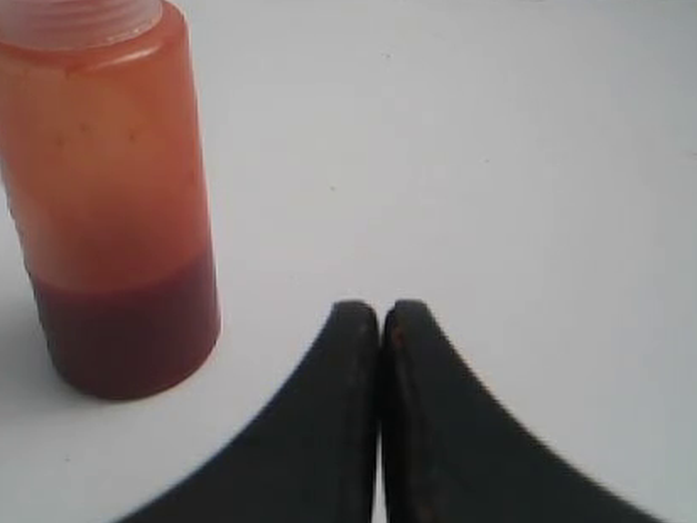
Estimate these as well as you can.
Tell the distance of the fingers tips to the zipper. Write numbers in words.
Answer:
zipper not found
